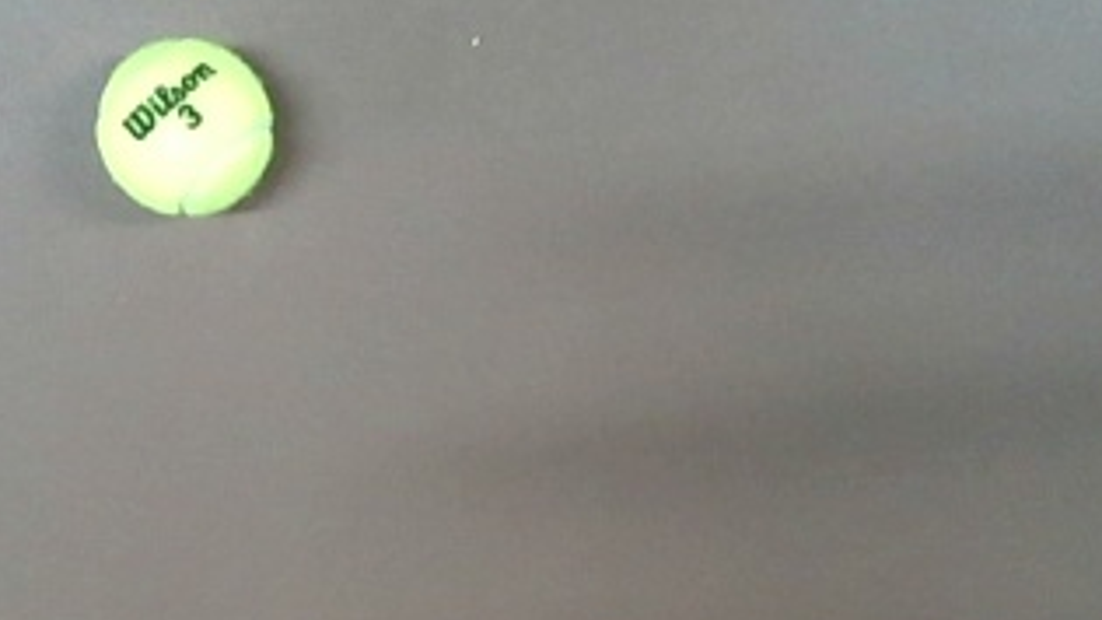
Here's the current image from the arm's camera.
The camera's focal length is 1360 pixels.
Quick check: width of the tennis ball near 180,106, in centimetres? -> About 6.7 centimetres, judging by the image.
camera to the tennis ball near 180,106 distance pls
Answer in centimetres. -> The camera is 50.8 centimetres from the tennis ball near 180,106.
